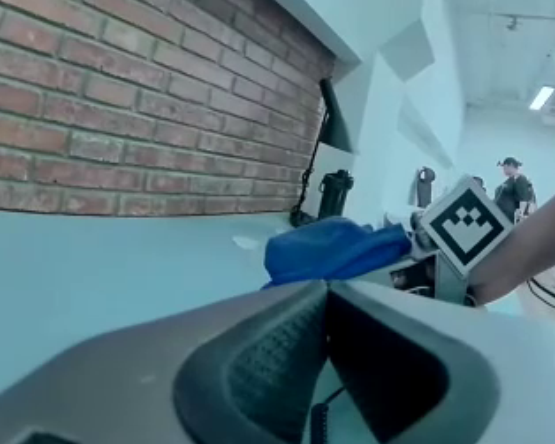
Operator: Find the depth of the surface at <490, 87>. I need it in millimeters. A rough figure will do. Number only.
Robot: 3562
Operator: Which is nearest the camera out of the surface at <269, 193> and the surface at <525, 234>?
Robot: surface at <525, 234>
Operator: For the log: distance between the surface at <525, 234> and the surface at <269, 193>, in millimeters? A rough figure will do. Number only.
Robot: 815
